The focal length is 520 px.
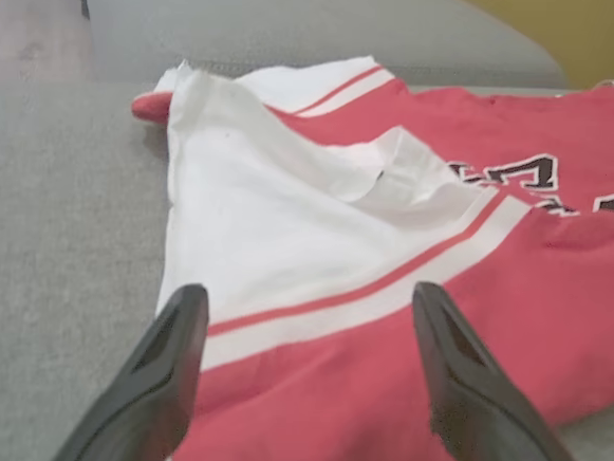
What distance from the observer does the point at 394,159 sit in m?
0.210

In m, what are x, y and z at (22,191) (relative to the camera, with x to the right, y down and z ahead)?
(-0.112, -0.015, 0.204)

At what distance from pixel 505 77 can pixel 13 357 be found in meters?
0.623

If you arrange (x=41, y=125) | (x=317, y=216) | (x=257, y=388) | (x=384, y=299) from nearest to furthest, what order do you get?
(x=257, y=388), (x=384, y=299), (x=317, y=216), (x=41, y=125)

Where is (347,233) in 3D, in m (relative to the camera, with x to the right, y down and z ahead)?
(0.014, 0.001, 0.182)

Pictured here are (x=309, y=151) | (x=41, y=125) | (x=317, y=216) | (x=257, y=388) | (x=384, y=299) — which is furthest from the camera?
(x=41, y=125)

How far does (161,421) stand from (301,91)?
255mm

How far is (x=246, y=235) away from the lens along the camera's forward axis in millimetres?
174

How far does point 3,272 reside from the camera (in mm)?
167

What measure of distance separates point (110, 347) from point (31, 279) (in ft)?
0.133

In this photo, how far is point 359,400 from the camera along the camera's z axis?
130 millimetres

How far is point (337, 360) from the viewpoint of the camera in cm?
13.9

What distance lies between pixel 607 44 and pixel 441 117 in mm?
541

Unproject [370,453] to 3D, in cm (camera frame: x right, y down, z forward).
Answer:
(1.5, 5.4, 12.2)

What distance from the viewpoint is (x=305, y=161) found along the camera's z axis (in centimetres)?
20.6

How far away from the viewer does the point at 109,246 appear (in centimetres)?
18.4

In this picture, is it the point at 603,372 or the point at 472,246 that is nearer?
the point at 603,372

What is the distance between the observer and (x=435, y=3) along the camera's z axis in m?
0.745

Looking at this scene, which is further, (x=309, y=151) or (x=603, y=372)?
(x=309, y=151)

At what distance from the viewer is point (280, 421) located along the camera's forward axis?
4.88 inches

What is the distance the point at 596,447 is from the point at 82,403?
0.145 meters

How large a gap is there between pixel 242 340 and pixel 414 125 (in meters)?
0.186
